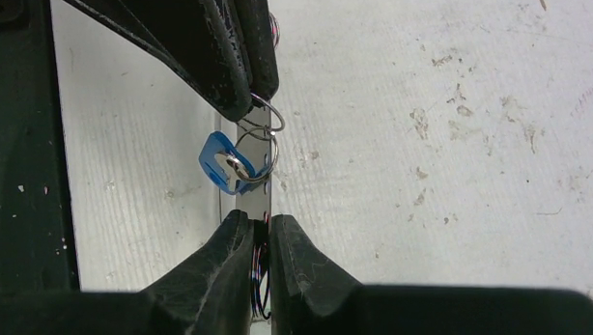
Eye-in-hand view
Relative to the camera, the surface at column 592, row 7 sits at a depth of 32.3 centimetres.
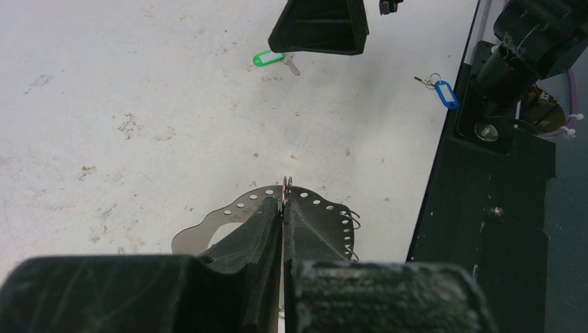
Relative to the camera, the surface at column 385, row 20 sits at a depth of 48.2 centimetres.
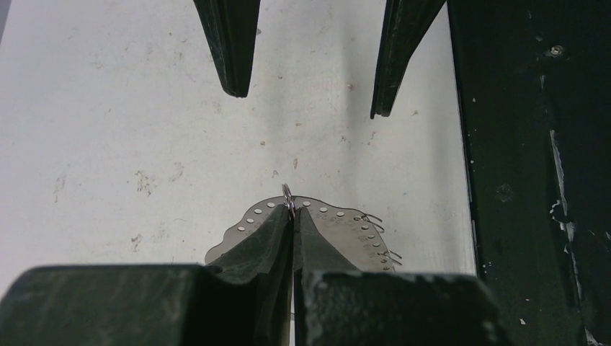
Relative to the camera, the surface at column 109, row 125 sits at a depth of 41.1 centimetres.
